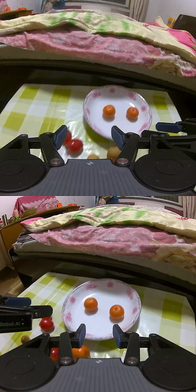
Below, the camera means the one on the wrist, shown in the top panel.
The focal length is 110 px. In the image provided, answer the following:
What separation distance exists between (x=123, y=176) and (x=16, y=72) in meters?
0.453

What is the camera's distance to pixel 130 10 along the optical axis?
1801 millimetres

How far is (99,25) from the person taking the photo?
33.8cm

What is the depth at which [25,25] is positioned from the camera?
27.5 centimetres

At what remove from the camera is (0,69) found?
325 mm

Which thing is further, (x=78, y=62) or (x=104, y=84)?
(x=104, y=84)

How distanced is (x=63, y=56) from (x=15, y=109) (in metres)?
0.212

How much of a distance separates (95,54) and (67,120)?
0.598 feet

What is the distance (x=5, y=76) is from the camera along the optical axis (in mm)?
344

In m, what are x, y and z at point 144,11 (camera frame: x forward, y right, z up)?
(1.797, 1.059, 1.905)

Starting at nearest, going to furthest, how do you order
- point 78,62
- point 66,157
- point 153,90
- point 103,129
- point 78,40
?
1. point 66,157
2. point 103,129
3. point 78,40
4. point 78,62
5. point 153,90

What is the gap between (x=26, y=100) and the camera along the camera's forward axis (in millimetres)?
292

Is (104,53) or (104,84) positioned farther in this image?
(104,84)

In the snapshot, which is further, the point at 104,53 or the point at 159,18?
the point at 159,18

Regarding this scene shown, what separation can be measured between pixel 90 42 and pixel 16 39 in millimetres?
263

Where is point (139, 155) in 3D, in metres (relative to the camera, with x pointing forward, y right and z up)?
(0.220, 0.096, -0.129)

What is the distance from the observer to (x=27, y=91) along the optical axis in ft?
1.049

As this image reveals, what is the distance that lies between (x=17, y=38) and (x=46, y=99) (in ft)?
0.830

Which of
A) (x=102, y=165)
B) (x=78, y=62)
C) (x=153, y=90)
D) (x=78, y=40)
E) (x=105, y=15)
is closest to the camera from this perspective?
(x=102, y=165)

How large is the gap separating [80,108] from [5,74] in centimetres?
35.4

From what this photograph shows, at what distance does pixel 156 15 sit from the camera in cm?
176.7

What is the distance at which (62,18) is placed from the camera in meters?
0.288

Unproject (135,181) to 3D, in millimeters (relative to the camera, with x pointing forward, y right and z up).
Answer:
(43, 20, -41)
